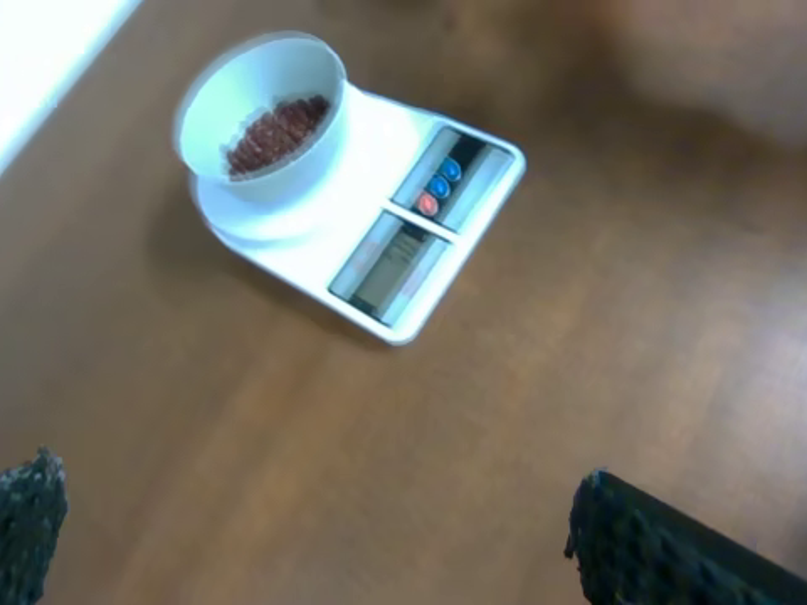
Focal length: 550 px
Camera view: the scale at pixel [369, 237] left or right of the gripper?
right
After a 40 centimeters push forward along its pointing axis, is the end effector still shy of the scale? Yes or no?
no
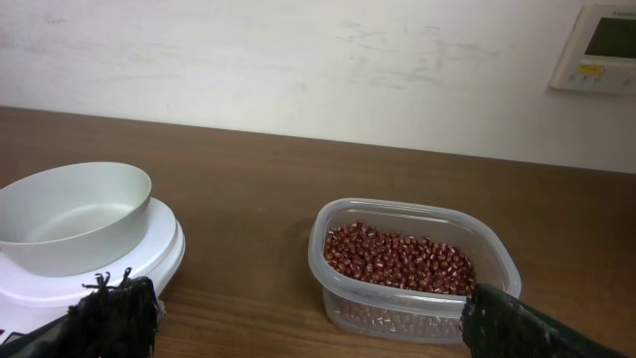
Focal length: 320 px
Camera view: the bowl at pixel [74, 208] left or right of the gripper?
left
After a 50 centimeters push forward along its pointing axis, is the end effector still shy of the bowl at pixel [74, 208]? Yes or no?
no
